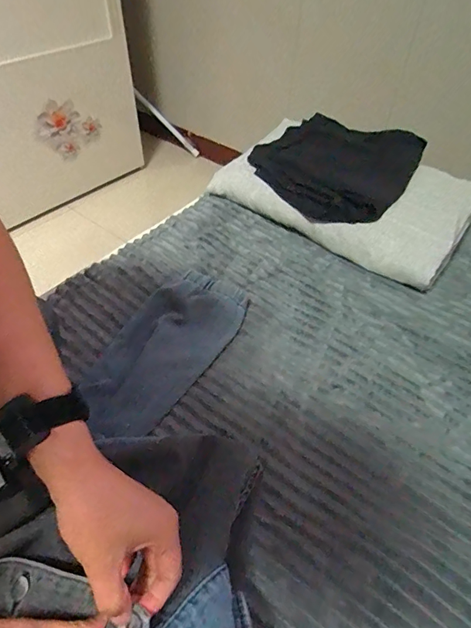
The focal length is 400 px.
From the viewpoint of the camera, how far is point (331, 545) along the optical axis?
0.422 m

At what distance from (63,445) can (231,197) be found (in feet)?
2.129

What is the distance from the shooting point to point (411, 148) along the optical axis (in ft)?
2.846

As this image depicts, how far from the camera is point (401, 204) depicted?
2.443 ft

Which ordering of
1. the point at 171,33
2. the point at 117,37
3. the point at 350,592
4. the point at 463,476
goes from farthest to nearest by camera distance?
the point at 171,33 → the point at 117,37 → the point at 463,476 → the point at 350,592

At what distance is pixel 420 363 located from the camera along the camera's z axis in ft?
1.939

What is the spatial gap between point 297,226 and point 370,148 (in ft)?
0.867

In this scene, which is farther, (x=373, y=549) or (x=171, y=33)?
(x=171, y=33)

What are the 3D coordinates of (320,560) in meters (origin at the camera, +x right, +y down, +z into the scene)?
(0.089, 0.260, 0.411)

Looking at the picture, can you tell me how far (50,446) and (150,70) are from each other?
199.2cm

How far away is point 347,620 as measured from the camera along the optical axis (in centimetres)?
37.5

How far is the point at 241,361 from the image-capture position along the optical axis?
0.596 m

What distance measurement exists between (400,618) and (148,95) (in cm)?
207.9

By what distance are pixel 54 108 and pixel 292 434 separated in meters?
1.464

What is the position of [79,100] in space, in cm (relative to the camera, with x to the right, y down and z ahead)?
(-56.8, -77.6, 150.7)

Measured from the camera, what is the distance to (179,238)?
75.1 centimetres

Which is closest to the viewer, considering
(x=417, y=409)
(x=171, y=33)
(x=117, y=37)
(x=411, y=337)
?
(x=417, y=409)

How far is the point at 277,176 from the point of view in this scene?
787 millimetres

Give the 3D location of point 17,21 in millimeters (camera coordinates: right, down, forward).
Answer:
(-638, -854, 1224)

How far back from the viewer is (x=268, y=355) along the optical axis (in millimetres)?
605

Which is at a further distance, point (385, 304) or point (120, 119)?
point (120, 119)

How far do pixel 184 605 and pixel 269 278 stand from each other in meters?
0.510

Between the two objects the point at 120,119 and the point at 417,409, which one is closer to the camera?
the point at 417,409
